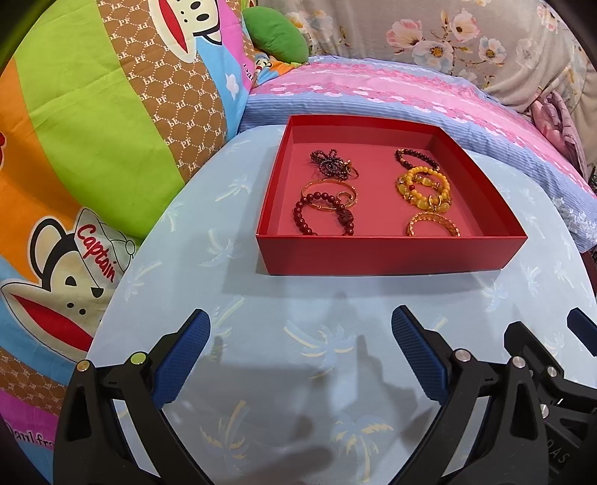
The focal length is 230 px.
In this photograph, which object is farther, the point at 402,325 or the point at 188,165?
the point at 188,165

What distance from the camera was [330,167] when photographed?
0.274m

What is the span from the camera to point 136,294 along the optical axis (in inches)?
7.00

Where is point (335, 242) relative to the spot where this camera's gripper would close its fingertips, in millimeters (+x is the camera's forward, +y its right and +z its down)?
(18, 25, -35)

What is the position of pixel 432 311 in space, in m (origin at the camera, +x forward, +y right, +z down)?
(0.156, 0.108, 0.055)

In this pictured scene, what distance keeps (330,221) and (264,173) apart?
4.73 inches

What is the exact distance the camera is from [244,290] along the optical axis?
181 mm

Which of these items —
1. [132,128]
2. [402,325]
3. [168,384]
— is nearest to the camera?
[168,384]

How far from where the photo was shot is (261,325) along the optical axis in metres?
0.161

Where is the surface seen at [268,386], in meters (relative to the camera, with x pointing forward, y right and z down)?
(0.132, -0.020, 0.097)

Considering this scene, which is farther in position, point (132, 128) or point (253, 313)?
point (132, 128)

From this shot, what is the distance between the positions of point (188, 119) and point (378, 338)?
0.352m

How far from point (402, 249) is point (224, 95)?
14.74 inches

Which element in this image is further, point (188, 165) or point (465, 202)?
point (188, 165)

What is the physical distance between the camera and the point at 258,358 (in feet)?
0.476

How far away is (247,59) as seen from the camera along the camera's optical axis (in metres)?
0.437

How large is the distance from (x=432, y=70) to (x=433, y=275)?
3.851 ft

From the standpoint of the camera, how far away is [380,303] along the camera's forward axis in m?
0.166

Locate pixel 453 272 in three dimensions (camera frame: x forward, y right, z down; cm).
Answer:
(17.2, 14.0, 2.7)

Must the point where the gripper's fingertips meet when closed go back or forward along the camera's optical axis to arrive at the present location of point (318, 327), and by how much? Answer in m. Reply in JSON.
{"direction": "forward", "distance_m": 0.028}

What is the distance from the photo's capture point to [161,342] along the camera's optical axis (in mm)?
75

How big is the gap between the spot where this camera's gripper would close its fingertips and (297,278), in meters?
0.055

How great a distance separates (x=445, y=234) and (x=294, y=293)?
164mm

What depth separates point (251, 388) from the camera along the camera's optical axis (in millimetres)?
131

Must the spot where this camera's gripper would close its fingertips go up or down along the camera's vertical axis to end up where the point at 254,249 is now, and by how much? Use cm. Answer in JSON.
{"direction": "up", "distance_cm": 2.9}

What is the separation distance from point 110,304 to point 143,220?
11.4 centimetres

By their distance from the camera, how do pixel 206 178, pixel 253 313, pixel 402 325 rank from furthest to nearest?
pixel 206 178 > pixel 253 313 > pixel 402 325
